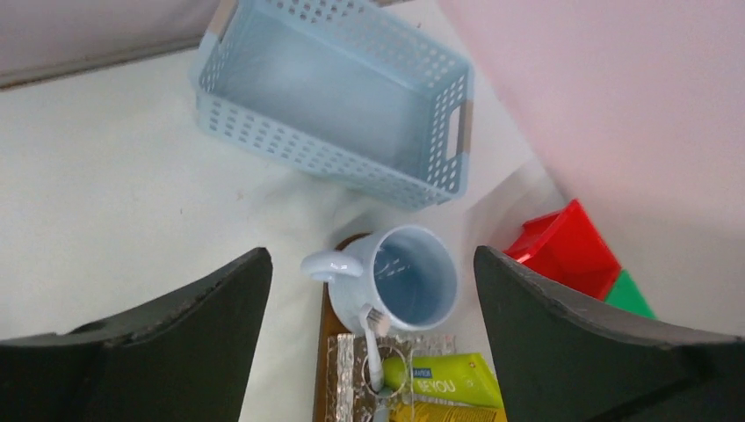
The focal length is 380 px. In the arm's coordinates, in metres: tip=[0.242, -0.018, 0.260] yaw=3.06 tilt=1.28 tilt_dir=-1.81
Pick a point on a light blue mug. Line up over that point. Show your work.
Light blue mug: at (392, 272)
Going straight down, the gripper lands at: (251, 319)
Gap right in the image ≈ 0.134 m
Gap up in the image ≈ 0.051 m
Image right, in the arm's axes = (cos(yaw), sin(yaw)) = (cos(3.06), sin(3.06)) = (-0.997, 0.082)
Image up, in the arm's axes = (-sin(yaw), cos(yaw)) = (-0.082, -0.997)
Move = gap right × image right + gap up × image up = 0.134 × (-0.997, 0.082) + 0.051 × (-0.082, -0.997) = (-0.138, -0.040) m
New position = tip + move = (0.242, -0.018) + (-0.138, -0.040) = (0.104, -0.058) m
Distance to move = √((-0.138)² + (-0.040)²) = 0.144 m
Already lined up (within 0.02 m)? 0.144 ≥ 0.02, so no
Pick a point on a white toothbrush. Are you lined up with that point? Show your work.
White toothbrush: at (373, 320)
Going straight down, the gripper lands at: (251, 319)
Gap right in the image ≈ 0.084 m
Gap up in the image ≈ -0.006 m
Image right, in the arm's axes = (cos(yaw), sin(yaw)) = (cos(3.06), sin(3.06)) = (-0.997, 0.082)
Image up, in the arm's axes = (-sin(yaw), cos(yaw)) = (-0.082, -0.997)
Move = gap right × image right + gap up × image up = 0.084 × (-0.997, 0.082) + (-0.006) × (-0.082, -0.997) = (-0.083, 0.013) m
New position = tip + move = (0.242, -0.018) + (-0.083, 0.013) = (0.159, -0.005) m
Distance to move = √((-0.083)² + 0.013²) = 0.084 m
Lined up (within 0.02 m)? 0.084 ≥ 0.02, so no
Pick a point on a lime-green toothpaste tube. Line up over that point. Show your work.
Lime-green toothpaste tube: at (453, 377)
Going straight down, the gripper lands at: (251, 319)
Gap right in the image ≈ 0.122 m
Gap up in the image ≈ -0.049 m
Image right, in the arm's axes = (cos(yaw), sin(yaw)) = (cos(3.06), sin(3.06)) = (-0.997, 0.082)
Image up, in the arm's axes = (-sin(yaw), cos(yaw)) = (-0.082, -0.997)
Move = gap right × image right + gap up × image up = 0.122 × (-0.997, 0.082) + (-0.049) × (-0.082, -0.997) = (-0.118, 0.059) m
New position = tip + move = (0.242, -0.018) + (-0.118, 0.059) = (0.124, 0.041) m
Distance to move = √((-0.118)² + 0.059²) = 0.132 m
Already lined up (within 0.02 m)? 0.132 ≥ 0.02, so no
